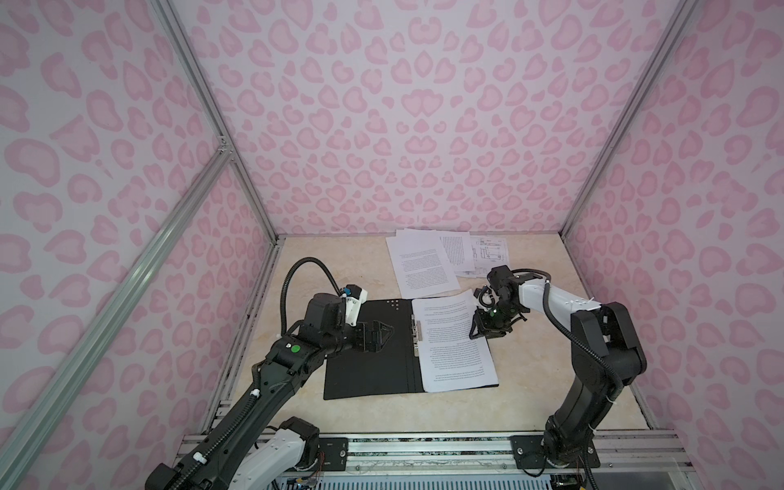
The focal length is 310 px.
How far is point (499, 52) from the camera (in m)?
0.798
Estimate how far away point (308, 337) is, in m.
0.586
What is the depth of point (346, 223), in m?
1.231
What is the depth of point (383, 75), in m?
0.836
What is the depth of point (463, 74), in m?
0.835
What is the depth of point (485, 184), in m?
1.095
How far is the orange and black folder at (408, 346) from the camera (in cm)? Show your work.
Endpoints: (406, 298), (411, 395)
Actual size ≈ 31.2 cm
Apparent size = √((411 - 406)² + (395 - 298)²) = 97 px
Distance from the camera = focal length · actual size / apparent size = 310 · 31.2 / 97 = 99.7 cm
